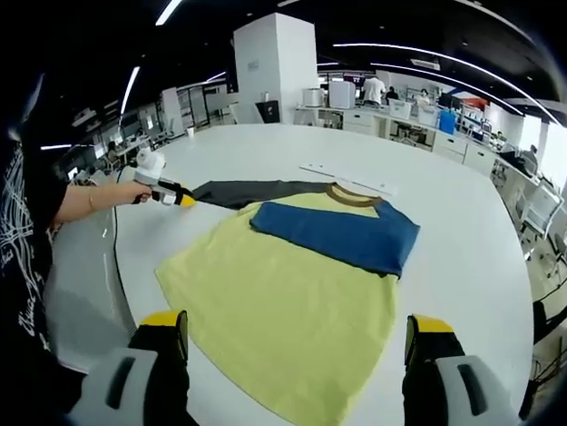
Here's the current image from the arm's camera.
Q: How distant is the spot at <164, 103> from the white table at <267, 147>?
(a) 1081cm (b) 360cm (c) 623cm
A: (c)
Q: At what distance from the camera does the blue sleeve at <344, 237> appear?
(a) 18cm (b) 32cm
A: (b)
Q: I'm trying to figure out how much farther back the spot at <400, 123> is than the thin white strip at <348, 179>. Any idea?
(a) 531cm (b) 280cm
A: (b)
